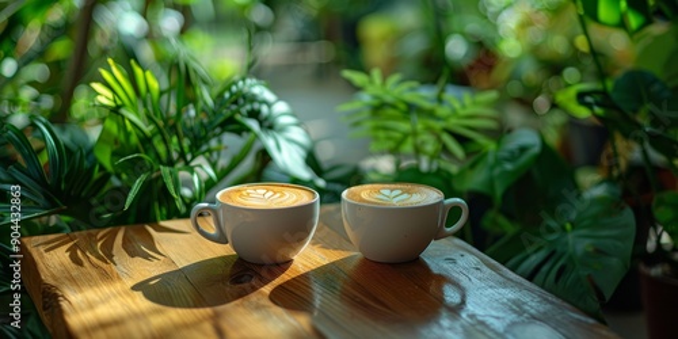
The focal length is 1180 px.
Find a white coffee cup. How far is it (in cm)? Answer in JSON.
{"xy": [262, 220], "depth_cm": 109.9}
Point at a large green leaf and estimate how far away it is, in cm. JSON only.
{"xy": [575, 250], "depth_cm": 134.6}
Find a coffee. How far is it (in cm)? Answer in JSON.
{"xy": [266, 195], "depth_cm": 114.2}
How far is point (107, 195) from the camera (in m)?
1.374
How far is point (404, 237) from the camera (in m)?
1.108
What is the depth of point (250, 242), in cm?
110.9
